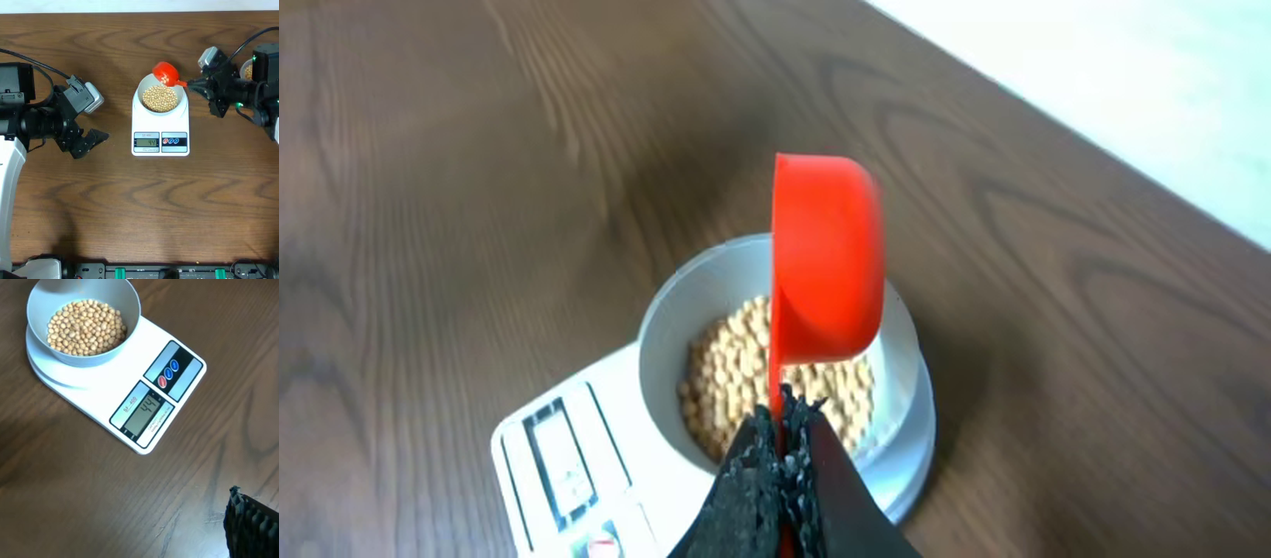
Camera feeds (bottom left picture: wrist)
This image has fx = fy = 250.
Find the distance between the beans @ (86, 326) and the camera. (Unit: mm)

294mm

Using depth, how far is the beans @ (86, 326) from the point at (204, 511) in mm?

260mm

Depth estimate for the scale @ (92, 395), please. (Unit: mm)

299mm

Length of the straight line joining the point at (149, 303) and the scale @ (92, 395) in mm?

180mm

